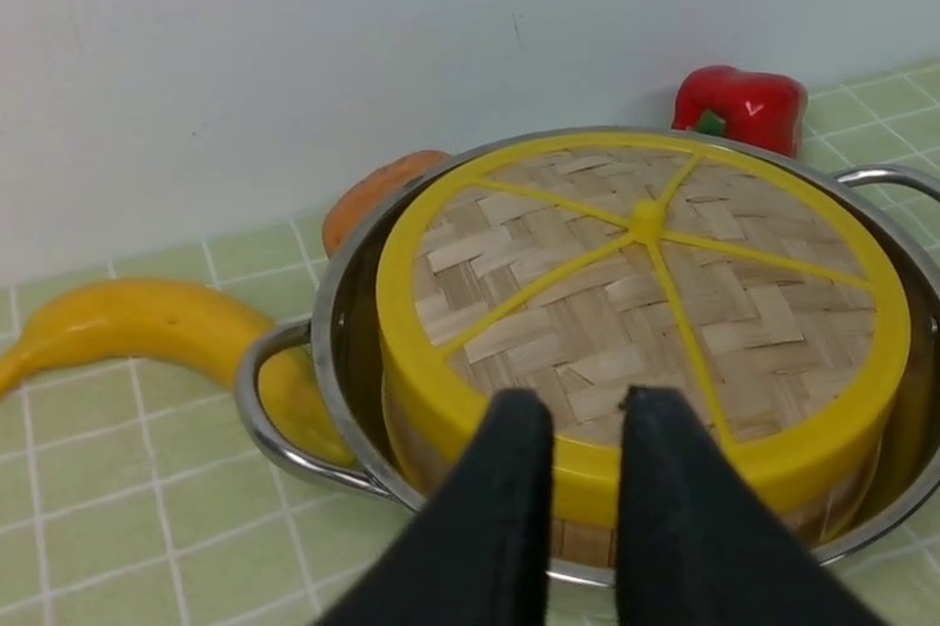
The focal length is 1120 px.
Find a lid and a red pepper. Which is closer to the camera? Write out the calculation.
Lid: pixel (646, 293), depth ≈ 42.6 cm
Red pepper: pixel (739, 107), depth ≈ 61.8 cm
Compare the depths: 42.6 < 61.8
Closer to the camera: lid
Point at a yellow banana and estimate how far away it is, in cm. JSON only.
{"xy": [127, 329], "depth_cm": 51.0}
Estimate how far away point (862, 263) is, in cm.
45.4
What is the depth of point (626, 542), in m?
0.106
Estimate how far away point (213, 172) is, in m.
0.585
